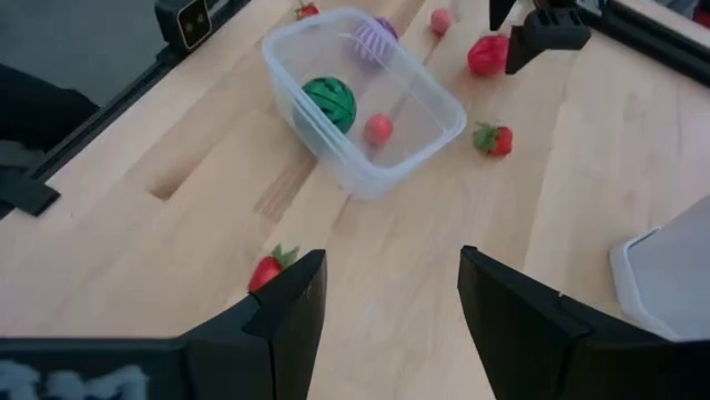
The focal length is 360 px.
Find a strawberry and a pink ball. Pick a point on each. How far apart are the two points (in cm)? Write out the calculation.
Strawberry: at (492, 137), depth ≈ 40.1 cm
Pink ball: at (442, 18), depth ≈ 47.4 cm
Gap in the image plane ≈ 17.5 cm
Depth gap = 47.4 - 40.1 = 7.3 cm
Straight-line distance = √(gap in the image plane² + depth gap²) = √(17.5² + 7.3²) = 19.0 cm
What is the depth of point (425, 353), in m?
0.299
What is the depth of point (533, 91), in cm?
47.9
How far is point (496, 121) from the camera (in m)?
0.438
